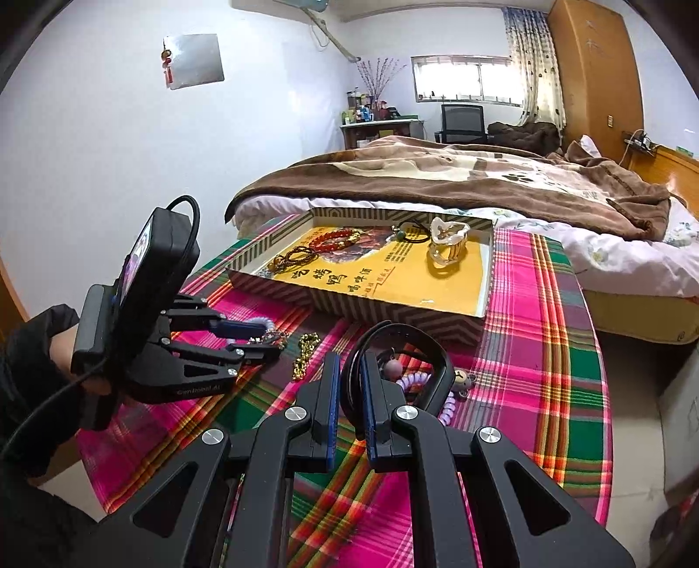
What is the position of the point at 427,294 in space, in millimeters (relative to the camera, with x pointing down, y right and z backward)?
(1, 86, -283)

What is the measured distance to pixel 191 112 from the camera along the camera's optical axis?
41.99 inches

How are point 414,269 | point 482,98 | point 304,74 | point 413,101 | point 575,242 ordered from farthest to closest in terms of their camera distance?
1. point 413,101
2. point 482,98
3. point 304,74
4. point 575,242
5. point 414,269

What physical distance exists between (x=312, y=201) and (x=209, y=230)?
3.164ft

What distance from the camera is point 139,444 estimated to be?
0.538ft

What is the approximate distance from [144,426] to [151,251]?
194 mm

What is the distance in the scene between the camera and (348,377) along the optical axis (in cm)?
12.1

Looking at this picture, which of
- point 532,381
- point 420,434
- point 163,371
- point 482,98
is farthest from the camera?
point 482,98

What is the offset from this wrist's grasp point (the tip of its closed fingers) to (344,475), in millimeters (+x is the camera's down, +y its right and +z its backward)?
(83, -3, -18)

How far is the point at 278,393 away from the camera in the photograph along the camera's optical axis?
0.211 meters

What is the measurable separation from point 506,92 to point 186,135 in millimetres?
2745

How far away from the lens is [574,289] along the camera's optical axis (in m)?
0.247

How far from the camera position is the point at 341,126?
2245 millimetres

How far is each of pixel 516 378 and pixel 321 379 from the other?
173 mm

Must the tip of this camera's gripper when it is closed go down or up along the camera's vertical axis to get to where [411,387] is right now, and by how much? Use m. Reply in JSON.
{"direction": "down", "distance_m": 0.035}

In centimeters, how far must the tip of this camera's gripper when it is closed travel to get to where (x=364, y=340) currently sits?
1.6

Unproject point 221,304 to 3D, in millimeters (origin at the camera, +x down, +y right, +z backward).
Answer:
(15, -170, -334)

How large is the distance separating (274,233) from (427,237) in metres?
0.243

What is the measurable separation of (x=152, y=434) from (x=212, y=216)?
150.5cm

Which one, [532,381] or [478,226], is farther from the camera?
[478,226]

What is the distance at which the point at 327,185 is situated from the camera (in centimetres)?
85.2

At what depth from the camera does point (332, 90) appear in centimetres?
207.4

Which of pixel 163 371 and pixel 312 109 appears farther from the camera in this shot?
pixel 312 109

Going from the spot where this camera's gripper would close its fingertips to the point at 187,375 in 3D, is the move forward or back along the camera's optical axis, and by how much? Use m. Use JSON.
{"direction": "forward", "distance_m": 0.023}

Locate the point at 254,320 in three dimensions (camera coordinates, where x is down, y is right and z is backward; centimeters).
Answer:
(2.9, -10.0, -27.9)

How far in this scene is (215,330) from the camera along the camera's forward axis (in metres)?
0.222

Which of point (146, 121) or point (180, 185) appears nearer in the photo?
point (146, 121)
